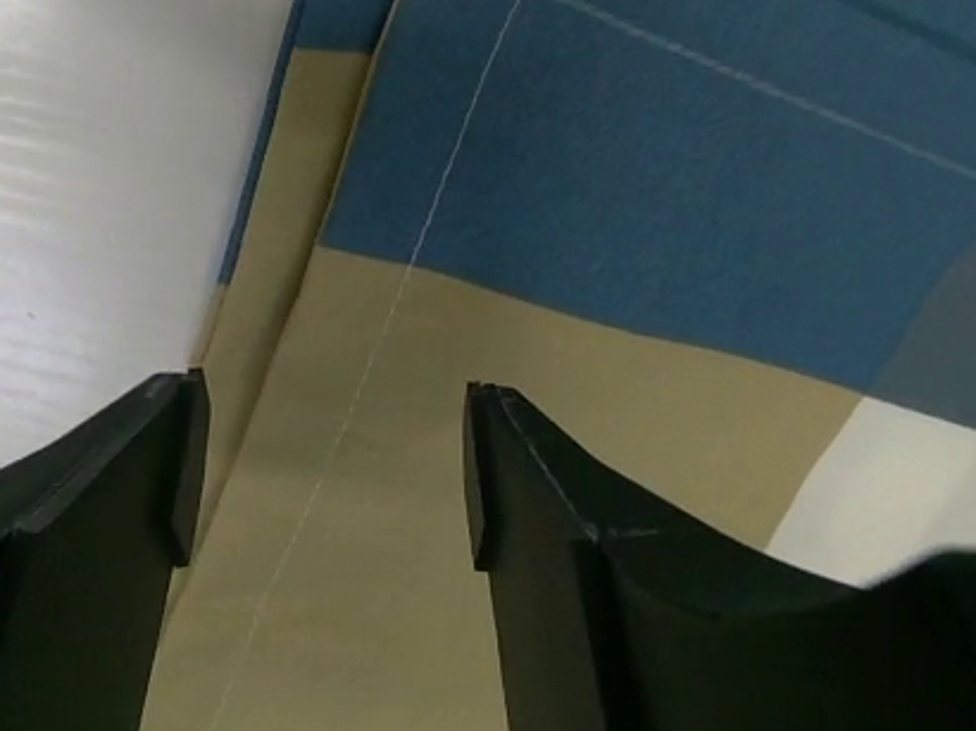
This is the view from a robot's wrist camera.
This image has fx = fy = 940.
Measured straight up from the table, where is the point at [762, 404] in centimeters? ~0.0 centimetres
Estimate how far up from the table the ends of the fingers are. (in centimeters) ~5.0 centimetres
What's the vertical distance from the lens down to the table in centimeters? ~17.8 centimetres
